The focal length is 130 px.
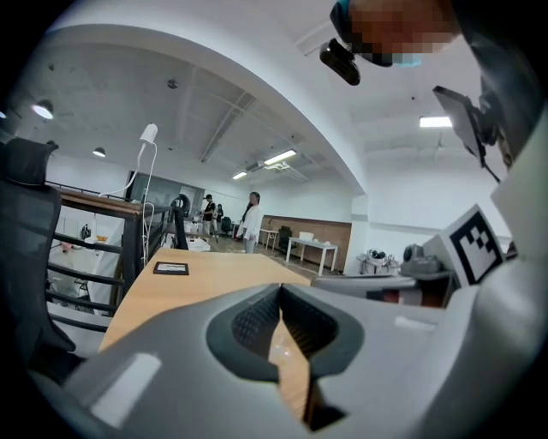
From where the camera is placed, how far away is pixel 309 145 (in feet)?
9.636

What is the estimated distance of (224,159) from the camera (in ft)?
14.563

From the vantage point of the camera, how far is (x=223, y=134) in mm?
3017

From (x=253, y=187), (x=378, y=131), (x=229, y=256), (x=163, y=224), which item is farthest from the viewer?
(x=253, y=187)

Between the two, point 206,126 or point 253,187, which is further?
point 253,187

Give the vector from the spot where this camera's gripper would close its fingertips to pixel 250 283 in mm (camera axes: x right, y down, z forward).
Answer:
(-129, 237, 440)

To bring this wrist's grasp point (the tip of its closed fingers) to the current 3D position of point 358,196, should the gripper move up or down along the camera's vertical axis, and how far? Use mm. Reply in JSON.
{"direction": "up", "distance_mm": 591}

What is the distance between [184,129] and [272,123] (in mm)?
2677

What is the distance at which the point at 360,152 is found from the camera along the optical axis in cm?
222.5

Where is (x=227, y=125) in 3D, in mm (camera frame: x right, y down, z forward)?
(-1237, -2344, 2704)

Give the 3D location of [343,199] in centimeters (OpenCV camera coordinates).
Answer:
(182.5, -55.9, 330.9)

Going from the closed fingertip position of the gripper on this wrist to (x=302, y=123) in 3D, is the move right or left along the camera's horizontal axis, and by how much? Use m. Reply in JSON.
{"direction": "right", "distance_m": 0.253}

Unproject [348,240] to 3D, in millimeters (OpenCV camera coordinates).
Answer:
(1843, 541, 3112)

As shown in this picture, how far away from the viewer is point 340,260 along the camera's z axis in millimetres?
3161

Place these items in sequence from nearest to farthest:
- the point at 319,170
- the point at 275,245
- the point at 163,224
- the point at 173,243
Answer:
the point at 173,243 → the point at 163,224 → the point at 319,170 → the point at 275,245

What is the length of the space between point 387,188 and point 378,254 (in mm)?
1794

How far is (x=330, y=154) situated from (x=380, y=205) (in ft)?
6.412

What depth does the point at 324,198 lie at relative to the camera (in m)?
3.680

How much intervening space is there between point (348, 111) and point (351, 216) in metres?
2.242

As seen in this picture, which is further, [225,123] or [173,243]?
[225,123]

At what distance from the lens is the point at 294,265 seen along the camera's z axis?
10.546 ft

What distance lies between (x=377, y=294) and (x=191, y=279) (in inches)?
23.42

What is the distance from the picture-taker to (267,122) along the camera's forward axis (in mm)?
2476

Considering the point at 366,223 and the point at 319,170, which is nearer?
the point at 366,223

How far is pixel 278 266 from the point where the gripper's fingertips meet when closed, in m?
0.803

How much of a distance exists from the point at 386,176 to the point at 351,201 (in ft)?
3.526

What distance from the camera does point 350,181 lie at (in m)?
2.209
